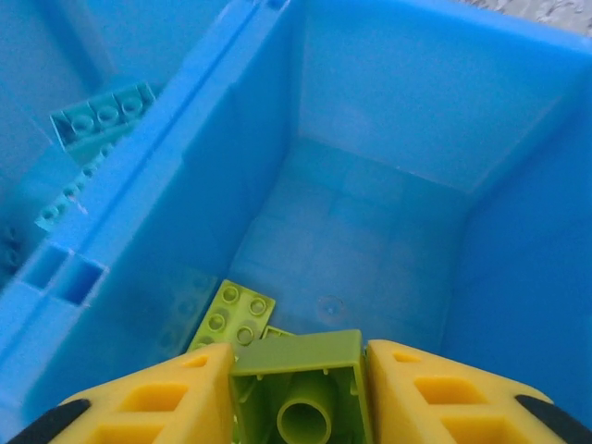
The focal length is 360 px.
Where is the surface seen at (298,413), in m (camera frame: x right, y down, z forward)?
(0.000, 0.049, 0.092)

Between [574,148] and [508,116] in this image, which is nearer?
[574,148]

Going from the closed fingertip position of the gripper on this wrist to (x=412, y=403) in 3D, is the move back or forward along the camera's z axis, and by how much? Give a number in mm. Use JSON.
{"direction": "back", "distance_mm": 32}

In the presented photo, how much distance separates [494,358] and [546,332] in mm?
30

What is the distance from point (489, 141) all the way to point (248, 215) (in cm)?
14.3

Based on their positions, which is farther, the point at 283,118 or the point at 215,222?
the point at 283,118

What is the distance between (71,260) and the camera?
3.88 inches

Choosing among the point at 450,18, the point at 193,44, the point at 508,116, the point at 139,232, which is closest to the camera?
the point at 139,232

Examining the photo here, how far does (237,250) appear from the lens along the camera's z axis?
0.21 meters

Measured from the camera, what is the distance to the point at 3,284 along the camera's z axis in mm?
191

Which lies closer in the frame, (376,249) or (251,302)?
(251,302)

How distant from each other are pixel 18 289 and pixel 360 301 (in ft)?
0.53

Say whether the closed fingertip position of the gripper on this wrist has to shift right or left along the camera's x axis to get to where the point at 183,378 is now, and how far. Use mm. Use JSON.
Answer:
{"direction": "left", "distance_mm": 24}

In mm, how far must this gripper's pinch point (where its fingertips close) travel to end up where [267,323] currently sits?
109

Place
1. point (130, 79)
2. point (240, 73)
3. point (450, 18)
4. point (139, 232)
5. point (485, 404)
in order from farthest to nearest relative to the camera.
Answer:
point (130, 79), point (450, 18), point (240, 73), point (139, 232), point (485, 404)

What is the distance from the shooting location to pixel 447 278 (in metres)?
0.22

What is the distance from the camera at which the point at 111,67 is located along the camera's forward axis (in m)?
0.26

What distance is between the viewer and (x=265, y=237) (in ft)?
0.73

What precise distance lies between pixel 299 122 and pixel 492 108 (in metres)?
0.11

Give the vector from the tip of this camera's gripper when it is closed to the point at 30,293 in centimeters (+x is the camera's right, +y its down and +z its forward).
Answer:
(-7.1, -1.7, 0.1)

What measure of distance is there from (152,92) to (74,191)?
3.21 inches

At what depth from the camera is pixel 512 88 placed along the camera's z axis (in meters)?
0.17

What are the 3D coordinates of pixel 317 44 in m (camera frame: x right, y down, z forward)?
(0.011, -0.093, 0.189)

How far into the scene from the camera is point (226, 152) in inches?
5.83

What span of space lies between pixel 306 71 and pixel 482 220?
133 millimetres

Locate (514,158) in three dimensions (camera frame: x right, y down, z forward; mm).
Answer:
(119, -35, 196)

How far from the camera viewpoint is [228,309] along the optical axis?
0.631ft
